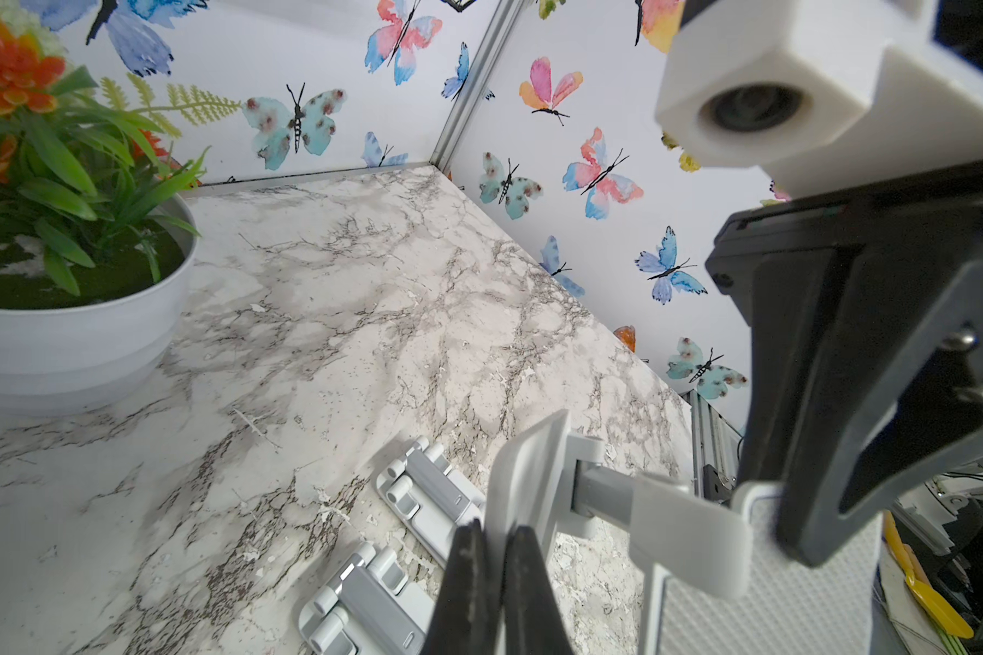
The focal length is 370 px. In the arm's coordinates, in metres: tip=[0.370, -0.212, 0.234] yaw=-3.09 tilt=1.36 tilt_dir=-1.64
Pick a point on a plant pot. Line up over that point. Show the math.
Plant pot: pixel (76, 369)
Going straight down, the gripper lands at: (487, 541)
Gap right in the image ≈ -0.167 m
Gap up in the image ≈ 0.097 m
Image right, in the arm's axes = (cos(yaw), sin(yaw)) = (cos(-3.09), sin(-3.09)) = (-0.999, -0.052)
Image up, in the arm's axes = (-sin(yaw), cos(yaw)) = (0.052, -0.999)
Move = gap right · image right + gap up · image up = -0.167 · (-0.999, -0.052) + 0.097 · (0.052, -0.999) = (0.172, -0.088) m
Goal = tip + move = (0.370, -0.212) + (0.172, -0.088) = (0.542, -0.300) m
Length of the move = √(0.172² + (-0.088)²) = 0.193 m
Lined up before moving (within 0.02 m)? 0.193 ≥ 0.02, so no
